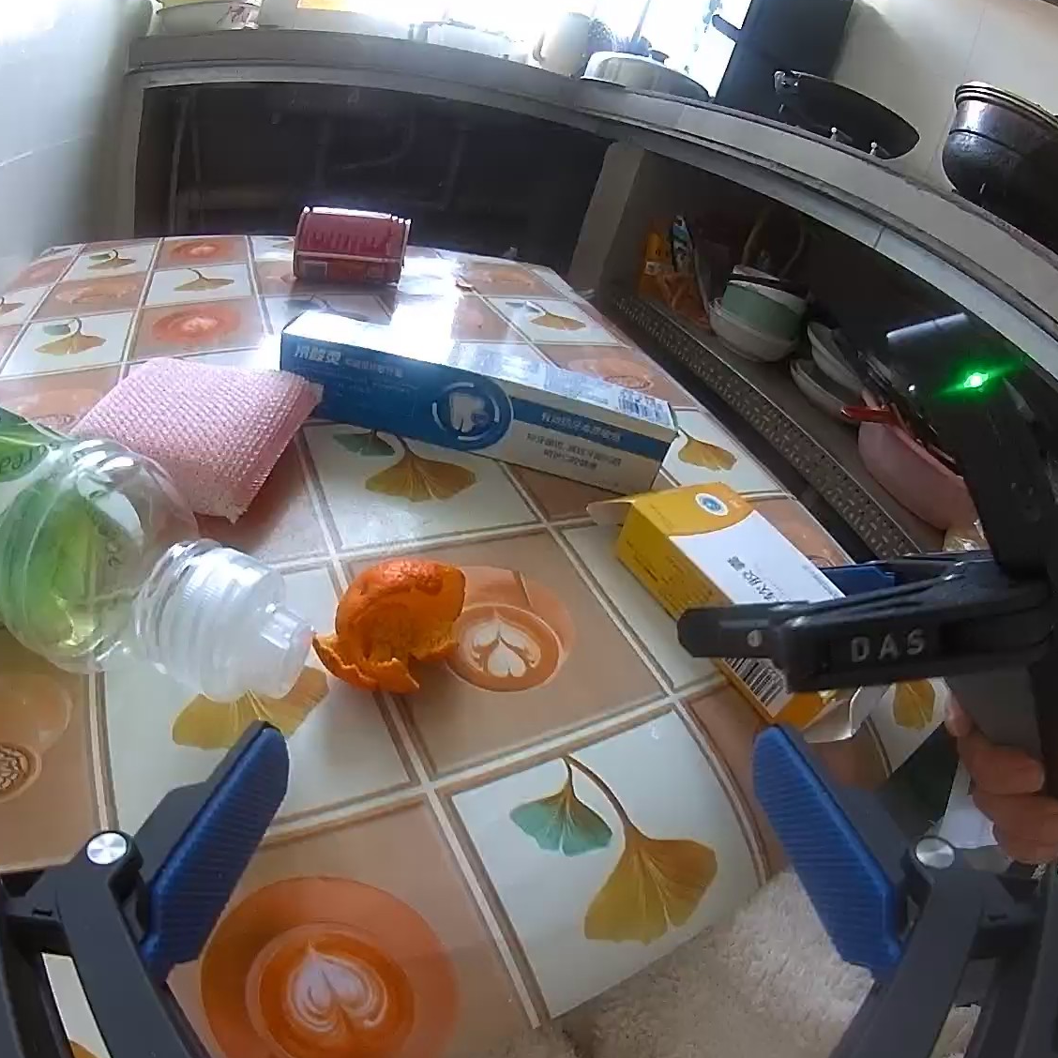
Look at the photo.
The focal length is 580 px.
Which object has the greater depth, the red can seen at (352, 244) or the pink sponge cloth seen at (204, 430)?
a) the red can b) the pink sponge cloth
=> a
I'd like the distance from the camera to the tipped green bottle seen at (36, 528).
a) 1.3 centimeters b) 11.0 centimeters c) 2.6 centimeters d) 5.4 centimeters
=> b
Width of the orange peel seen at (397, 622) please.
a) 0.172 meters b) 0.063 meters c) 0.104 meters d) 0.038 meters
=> d
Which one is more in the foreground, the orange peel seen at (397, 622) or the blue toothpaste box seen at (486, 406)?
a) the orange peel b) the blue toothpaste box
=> a
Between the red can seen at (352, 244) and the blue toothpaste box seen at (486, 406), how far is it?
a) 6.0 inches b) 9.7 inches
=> b
